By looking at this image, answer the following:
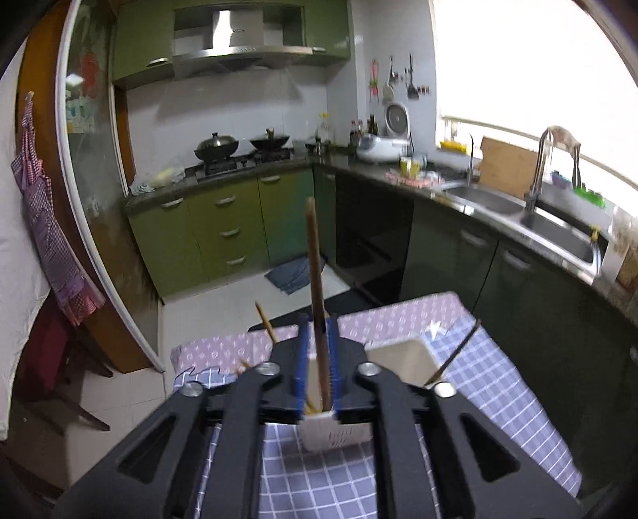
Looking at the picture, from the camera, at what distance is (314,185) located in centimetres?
169.6

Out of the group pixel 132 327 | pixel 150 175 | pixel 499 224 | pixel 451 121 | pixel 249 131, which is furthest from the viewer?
pixel 249 131

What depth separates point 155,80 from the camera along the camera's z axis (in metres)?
1.153

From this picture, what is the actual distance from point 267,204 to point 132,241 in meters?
0.958

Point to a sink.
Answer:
(558, 232)

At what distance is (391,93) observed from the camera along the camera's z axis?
1397 mm

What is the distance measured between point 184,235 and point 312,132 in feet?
4.742

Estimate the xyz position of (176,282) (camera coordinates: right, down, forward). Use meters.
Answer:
(-1.000, 0.152, 1.550)

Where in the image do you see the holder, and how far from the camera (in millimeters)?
(399,361), 240 millimeters

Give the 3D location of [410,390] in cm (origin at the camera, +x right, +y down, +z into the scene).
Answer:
(3.3, 4.5, 7.2)

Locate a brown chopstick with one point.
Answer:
[315, 280]

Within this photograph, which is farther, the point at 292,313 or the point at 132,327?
the point at 292,313

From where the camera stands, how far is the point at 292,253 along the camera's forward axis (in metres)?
1.920

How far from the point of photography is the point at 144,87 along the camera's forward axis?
115.7 centimetres

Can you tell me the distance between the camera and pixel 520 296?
1.968ft

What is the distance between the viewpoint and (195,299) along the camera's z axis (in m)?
1.636

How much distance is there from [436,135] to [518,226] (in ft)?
3.015

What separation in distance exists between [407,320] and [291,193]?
4.496 ft

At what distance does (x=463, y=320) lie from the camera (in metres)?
0.440

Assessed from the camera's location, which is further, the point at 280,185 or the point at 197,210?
the point at 280,185
